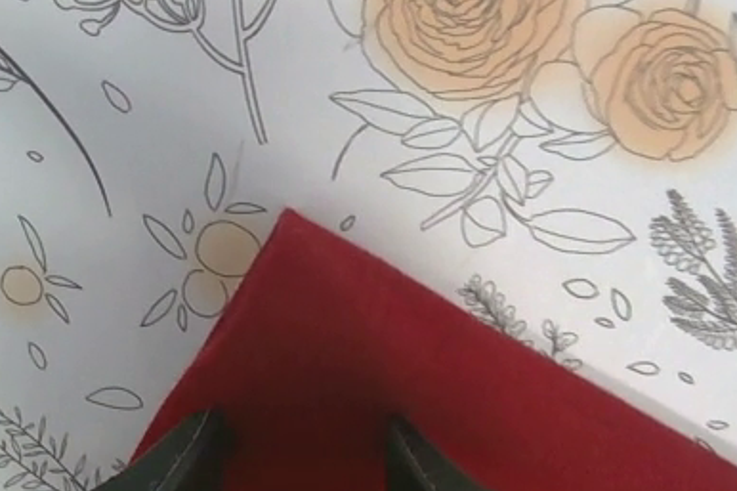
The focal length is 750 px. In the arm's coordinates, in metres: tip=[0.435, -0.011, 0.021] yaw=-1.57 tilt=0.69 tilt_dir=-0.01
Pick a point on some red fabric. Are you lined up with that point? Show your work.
Red fabric: pixel (329, 344)
Going straight down, the gripper lands at: (297, 433)
Gap right in the image ≈ 0.006 m
Gap up in the image ≈ 0.018 m
Image right, in the arm's axes = (cos(yaw), sin(yaw)) = (cos(-1.57), sin(-1.57)) = (0.001, -1.000)
Image up, in the arm's axes = (-sin(yaw), cos(yaw)) = (1.000, 0.001)
Move = gap right * image right + gap up * image up = 0.006 * (0.001, -1.000) + 0.018 * (1.000, 0.001) = (0.018, -0.006) m
Goal = tip + move = (0.435, -0.011) + (0.018, -0.006) = (0.453, -0.017) m
Distance to move = sqrt(0.018^2 + (-0.006)^2) = 0.019 m
Lined up (within 0.02 m)? 0.019 < 0.02, so yes
